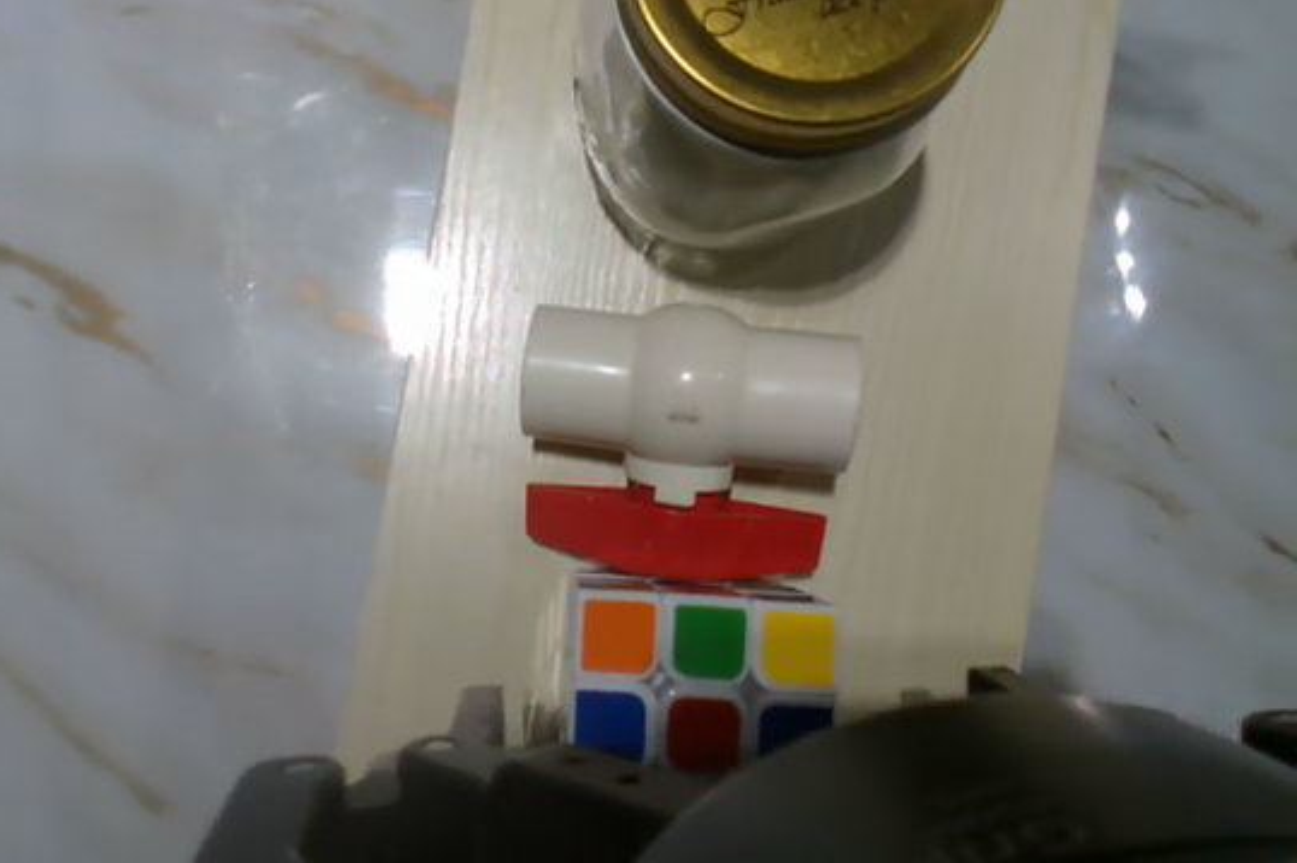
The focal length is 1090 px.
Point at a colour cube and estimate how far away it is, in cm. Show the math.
Pixel: (705, 659)
Edge pixels: (573, 670), (836, 682)
Span in pixels = sqrt((836 - 573)**2 + (682 - 670)**2) = 263 px
Real span ~ 5.4 cm
Depth = focal length * real span / span in pixels = 1090 * 5.4 / 263 = 22.4 cm
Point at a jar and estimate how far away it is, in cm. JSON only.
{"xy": [758, 95], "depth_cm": 19.4}
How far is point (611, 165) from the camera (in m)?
0.251
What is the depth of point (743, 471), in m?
0.276
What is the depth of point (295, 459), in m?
0.410
